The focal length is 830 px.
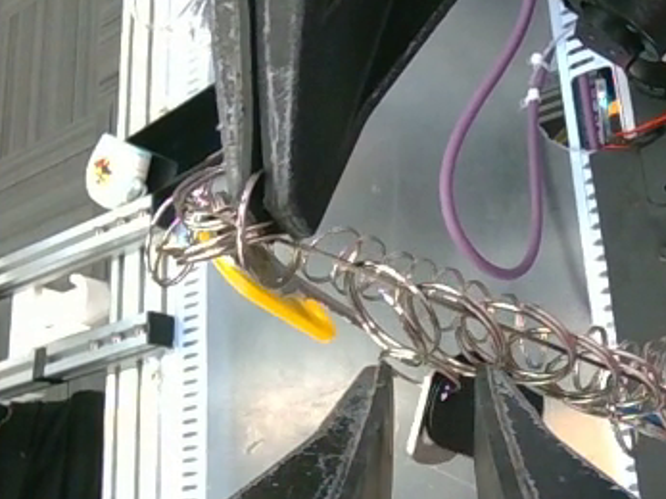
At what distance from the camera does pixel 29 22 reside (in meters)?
2.754

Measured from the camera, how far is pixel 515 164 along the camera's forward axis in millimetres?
565

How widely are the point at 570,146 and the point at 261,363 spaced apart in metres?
0.295

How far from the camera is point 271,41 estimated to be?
140mm

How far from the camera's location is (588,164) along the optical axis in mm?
528

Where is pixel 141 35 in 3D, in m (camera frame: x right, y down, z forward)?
(-0.192, -0.218, 0.890)

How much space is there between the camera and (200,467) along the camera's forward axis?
0.679 m

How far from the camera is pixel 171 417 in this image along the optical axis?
2.346 ft

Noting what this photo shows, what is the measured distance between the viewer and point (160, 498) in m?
0.700

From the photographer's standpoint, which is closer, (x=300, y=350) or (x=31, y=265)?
(x=300, y=350)

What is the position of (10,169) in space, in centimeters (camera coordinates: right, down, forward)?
(-93.9, -23.2, 260.2)

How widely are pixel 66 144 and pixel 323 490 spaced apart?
2481 mm

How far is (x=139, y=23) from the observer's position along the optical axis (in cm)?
89.6

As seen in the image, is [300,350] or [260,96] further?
[300,350]

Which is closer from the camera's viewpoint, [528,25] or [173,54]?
[528,25]

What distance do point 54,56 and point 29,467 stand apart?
6.244ft

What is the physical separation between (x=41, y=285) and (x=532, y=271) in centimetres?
54.3
